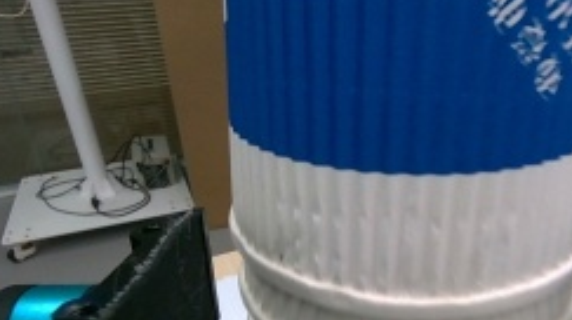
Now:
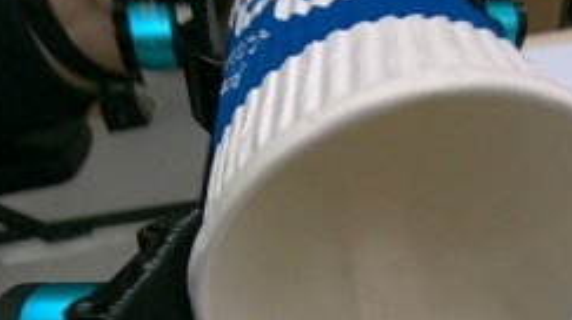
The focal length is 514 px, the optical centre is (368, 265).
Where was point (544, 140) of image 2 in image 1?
out of view
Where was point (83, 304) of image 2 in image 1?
on the gripper
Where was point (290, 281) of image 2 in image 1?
out of view
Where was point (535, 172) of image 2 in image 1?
out of view
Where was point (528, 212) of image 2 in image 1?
out of view
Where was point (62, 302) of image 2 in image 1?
on the gripper
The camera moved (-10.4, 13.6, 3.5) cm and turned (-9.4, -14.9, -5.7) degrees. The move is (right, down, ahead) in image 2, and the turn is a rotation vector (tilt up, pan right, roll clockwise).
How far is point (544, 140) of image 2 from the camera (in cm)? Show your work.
Same point in image 1: out of view, so can't triangulate
Estimated depth: about 7.1 cm
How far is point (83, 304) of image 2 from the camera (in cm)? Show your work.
Same point in image 1: it moves with the camera, so can't triangulate
Estimated depth: about 7.0 cm
